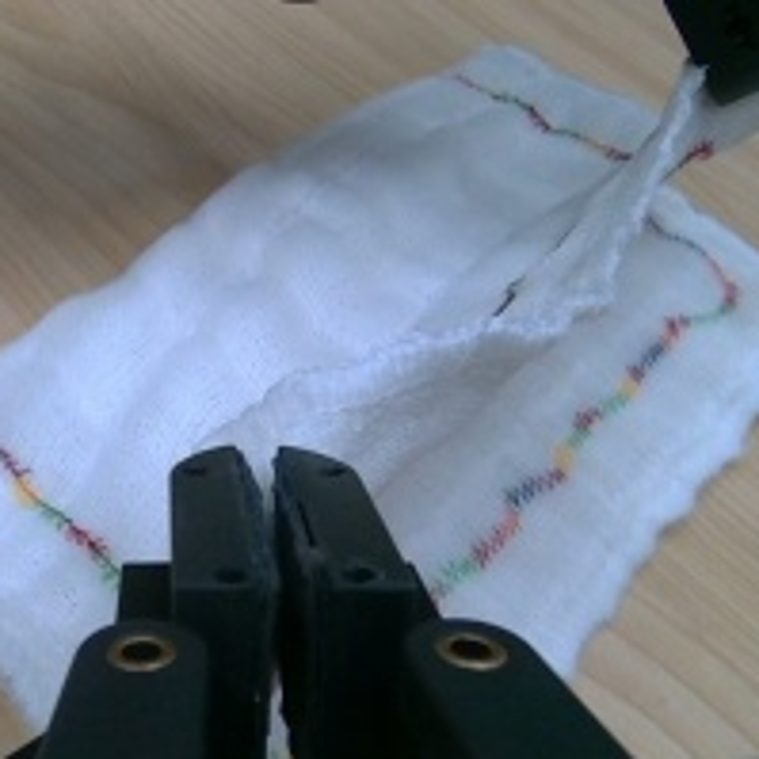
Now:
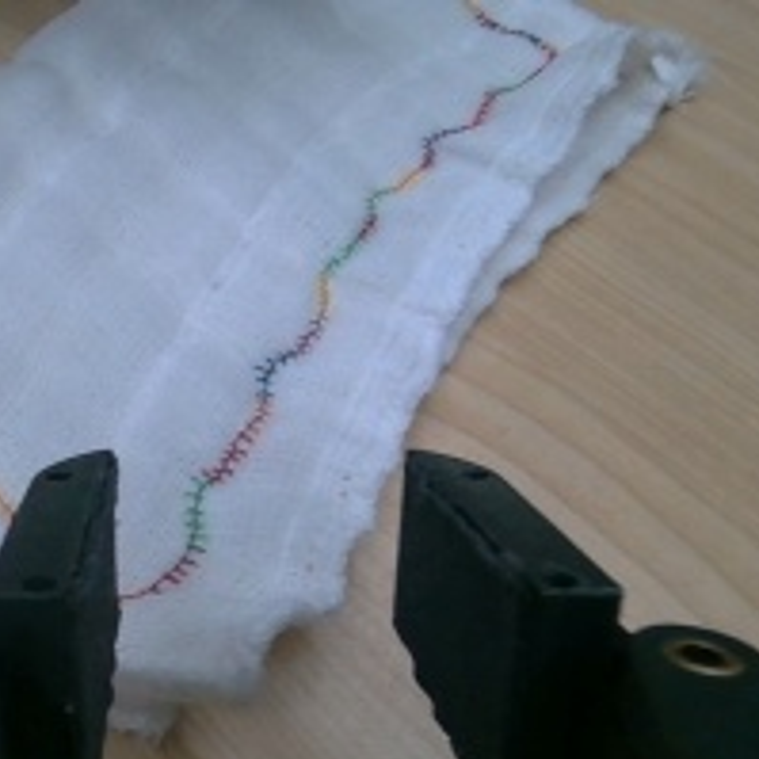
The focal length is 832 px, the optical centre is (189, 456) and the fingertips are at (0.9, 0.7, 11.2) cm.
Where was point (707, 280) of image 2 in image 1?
out of view
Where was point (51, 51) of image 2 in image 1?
[205, 220]
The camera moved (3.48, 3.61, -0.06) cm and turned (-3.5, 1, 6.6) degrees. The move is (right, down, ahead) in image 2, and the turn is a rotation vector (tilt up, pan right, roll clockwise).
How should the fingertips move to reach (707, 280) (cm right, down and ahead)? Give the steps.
Match in image 1: out of view, so can't triangulate
Depth ≈ 21.6 cm
Right of the camera ≈ 13.6 cm
Down from the camera ≈ -4.6 cm
Offset = (right, down, depth) - fingertips = (13.6, -4.6, 21.6) - (0.9, 0.7, 11.2) = (12.7, -5.3, 10.4) cm
Between the fingers? no
